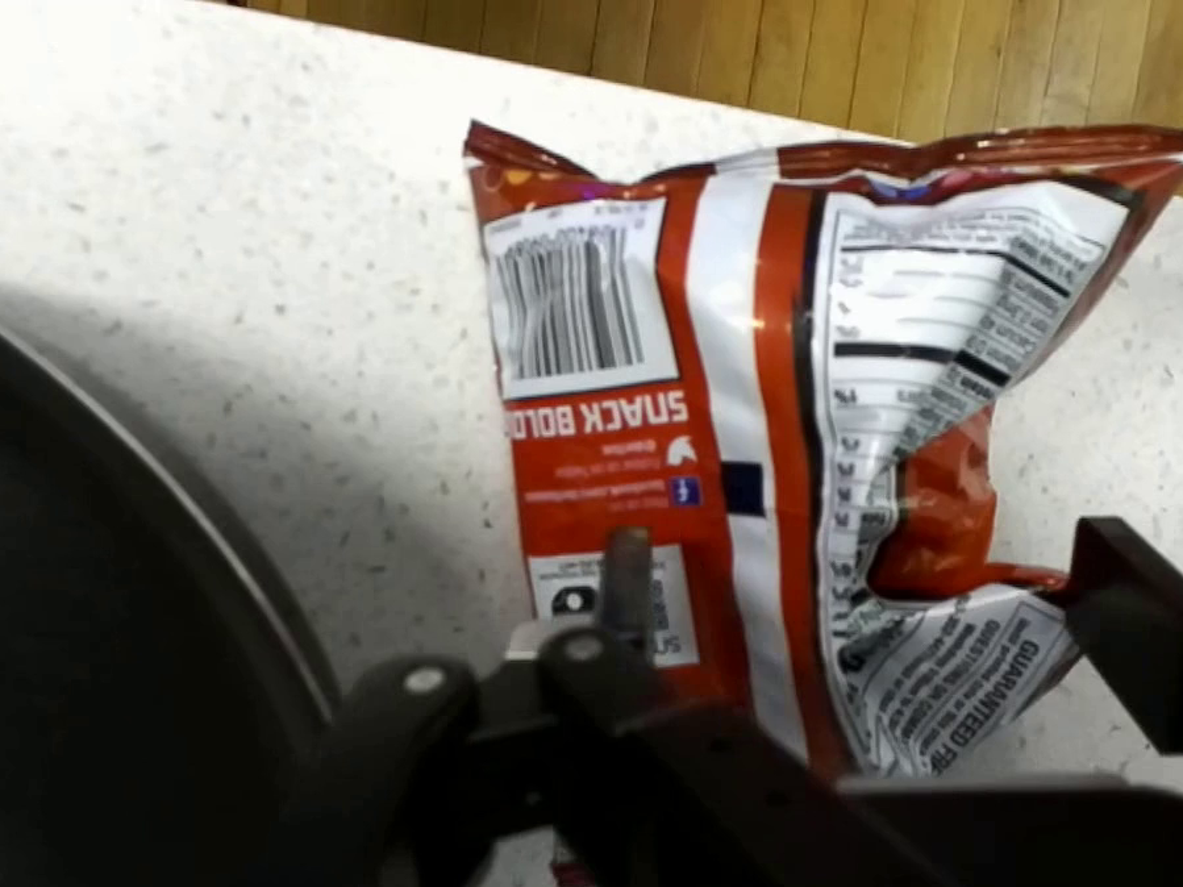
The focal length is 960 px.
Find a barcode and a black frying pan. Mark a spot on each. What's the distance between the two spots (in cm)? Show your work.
Barcode: at (565, 280), depth ≈ 17.2 cm
Black frying pan: at (84, 686), depth ≈ 19.0 cm
Offset across the image ≈ 12.4 cm
Depth offset = 19.0 - 17.2 = 1.8 cm
Straight-line distance = √(offset across the image² + depth offset²) = √(12.4² + 1.8²) = 12.5 cm
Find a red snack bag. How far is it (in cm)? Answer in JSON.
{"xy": [775, 311], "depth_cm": 15.3}
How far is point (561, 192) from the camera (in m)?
0.175
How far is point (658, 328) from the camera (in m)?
0.165
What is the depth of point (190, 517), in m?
0.136
